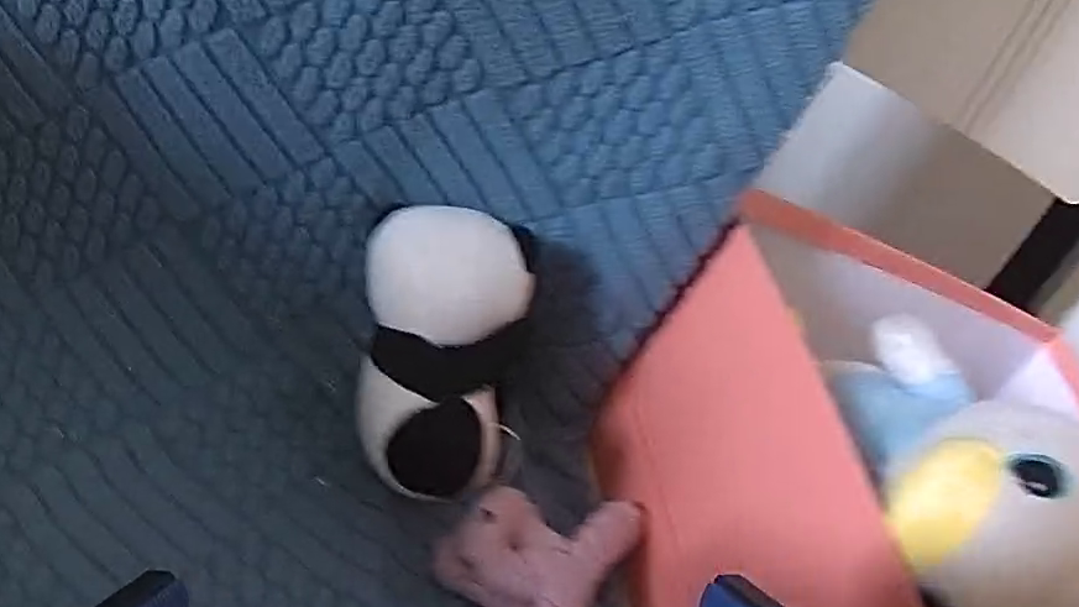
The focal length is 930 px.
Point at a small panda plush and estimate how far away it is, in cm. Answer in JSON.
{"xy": [450, 277], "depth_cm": 32.3}
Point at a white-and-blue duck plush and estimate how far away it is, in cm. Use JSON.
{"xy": [1027, 529], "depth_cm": 23.3}
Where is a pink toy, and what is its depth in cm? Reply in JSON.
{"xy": [540, 579], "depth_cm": 31.6}
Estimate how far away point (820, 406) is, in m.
0.301
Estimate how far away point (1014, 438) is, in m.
0.254
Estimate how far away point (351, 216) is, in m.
0.338
